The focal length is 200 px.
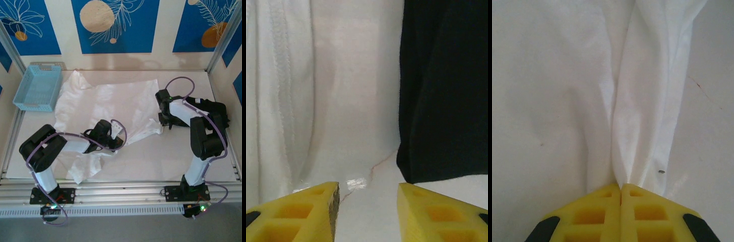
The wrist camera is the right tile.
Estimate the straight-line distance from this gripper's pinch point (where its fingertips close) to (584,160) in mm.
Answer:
24

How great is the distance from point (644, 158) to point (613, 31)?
82 mm

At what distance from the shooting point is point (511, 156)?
0.293 ft

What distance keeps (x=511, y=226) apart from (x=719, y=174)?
11.5cm

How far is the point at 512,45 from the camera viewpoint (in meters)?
0.105

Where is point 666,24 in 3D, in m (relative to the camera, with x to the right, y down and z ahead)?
(0.036, -0.064, 0.131)

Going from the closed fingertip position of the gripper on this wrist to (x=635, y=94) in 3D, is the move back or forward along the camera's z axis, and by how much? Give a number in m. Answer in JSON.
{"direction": "forward", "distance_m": 0.019}

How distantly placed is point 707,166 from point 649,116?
0.050 meters

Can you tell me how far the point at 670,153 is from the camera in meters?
0.114

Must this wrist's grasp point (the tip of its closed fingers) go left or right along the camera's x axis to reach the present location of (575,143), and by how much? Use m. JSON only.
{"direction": "left", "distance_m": 0.023}

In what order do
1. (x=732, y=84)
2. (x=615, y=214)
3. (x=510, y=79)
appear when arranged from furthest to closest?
(x=732, y=84), (x=510, y=79), (x=615, y=214)

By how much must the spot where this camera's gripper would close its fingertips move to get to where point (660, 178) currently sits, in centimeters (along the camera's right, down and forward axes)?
(2.2, -0.4, 1.4)

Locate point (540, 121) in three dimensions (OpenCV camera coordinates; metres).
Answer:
(-0.035, 0.000, 0.097)

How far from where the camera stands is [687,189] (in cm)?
11.1

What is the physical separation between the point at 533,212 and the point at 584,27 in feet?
0.341

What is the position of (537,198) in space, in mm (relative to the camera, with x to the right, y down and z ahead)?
(-33, 34, 87)

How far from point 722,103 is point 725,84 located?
1.7 cm

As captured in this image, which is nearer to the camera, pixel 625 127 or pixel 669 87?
pixel 625 127

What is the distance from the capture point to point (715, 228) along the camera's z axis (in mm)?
109

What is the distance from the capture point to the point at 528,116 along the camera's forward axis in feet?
0.316

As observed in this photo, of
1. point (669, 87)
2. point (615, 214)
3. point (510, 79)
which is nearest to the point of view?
point (615, 214)

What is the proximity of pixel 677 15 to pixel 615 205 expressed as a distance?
13.6cm

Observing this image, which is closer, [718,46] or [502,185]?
[502,185]

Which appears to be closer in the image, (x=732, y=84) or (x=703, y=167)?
(x=703, y=167)

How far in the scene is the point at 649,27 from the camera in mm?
125

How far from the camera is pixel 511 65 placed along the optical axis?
0.333 feet

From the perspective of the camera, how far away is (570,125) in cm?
10.0
